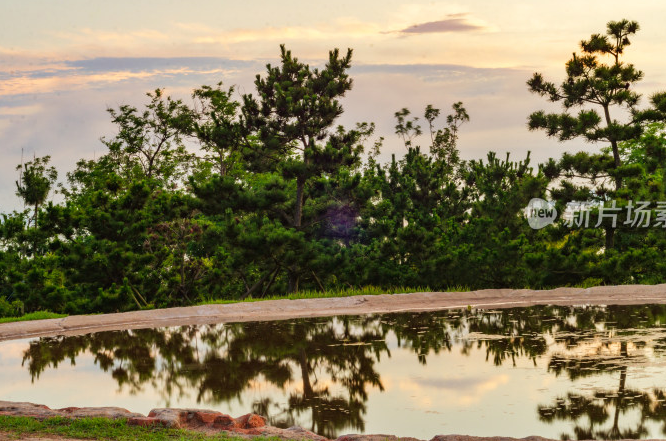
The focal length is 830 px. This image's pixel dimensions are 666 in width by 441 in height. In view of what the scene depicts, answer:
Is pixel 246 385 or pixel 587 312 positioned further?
pixel 587 312

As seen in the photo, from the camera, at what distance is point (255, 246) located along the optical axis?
848 inches

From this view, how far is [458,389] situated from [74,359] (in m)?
6.85

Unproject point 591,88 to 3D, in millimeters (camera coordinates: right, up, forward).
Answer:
(7510, 3835, 24014)

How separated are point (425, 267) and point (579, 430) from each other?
46.7 feet

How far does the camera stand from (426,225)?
23814mm

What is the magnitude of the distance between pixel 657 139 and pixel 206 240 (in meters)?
23.6

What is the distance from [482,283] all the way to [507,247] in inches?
55.0

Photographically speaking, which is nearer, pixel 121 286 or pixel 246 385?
pixel 246 385

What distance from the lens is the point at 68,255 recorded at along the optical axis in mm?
20355

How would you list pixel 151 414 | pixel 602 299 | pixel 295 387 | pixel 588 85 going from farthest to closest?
pixel 588 85 → pixel 602 299 → pixel 295 387 → pixel 151 414

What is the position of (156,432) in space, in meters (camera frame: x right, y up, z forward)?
(-1.62, -1.95, 7.70)

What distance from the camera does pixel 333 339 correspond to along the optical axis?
14.5 m

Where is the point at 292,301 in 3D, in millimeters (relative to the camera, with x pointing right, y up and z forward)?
(-935, -1872, 19289)

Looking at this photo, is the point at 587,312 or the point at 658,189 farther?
the point at 658,189

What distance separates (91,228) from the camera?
2073cm

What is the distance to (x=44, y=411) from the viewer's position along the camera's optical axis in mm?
8781

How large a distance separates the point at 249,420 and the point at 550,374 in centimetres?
453

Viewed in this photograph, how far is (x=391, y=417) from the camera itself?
29.2 ft

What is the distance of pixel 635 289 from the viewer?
64.5ft

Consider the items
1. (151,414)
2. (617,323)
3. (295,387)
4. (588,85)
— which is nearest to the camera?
(151,414)

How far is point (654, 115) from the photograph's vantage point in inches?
919

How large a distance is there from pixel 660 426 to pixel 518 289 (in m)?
12.9
